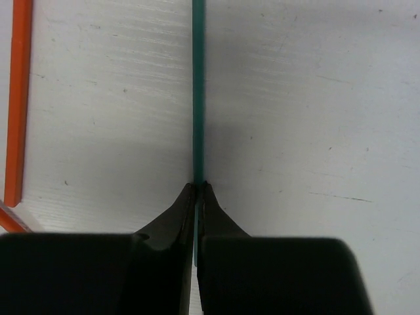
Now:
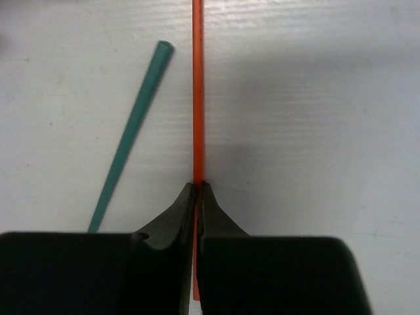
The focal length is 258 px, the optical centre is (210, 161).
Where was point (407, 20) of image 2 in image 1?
out of view
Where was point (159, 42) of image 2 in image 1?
out of view
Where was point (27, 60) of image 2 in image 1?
out of view
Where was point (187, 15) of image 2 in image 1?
out of view
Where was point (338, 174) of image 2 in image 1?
[228, 95]
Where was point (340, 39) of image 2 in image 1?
out of view
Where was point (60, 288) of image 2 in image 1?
on the gripper
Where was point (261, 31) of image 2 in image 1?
out of view
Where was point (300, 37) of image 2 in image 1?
out of view
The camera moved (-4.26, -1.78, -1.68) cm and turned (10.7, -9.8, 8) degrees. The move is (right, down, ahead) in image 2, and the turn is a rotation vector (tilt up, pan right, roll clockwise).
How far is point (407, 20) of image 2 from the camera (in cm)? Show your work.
Same point in image 1: out of view, so can't triangulate
Depth by eye: about 10.6 cm
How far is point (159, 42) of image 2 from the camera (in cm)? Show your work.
Same point in image 1: out of view, so can't triangulate
Depth by eye: about 12.0 cm
